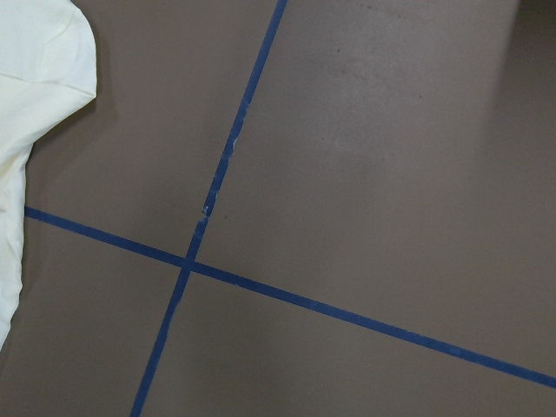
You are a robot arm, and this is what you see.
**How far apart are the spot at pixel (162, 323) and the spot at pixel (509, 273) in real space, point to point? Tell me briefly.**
35.2 cm or so.

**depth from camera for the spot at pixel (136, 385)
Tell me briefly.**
Somewhere near 39.2 cm.

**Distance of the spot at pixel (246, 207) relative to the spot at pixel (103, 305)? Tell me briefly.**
Roughly 17.2 cm in a straight line.

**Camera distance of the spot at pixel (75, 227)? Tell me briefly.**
40.9 cm.

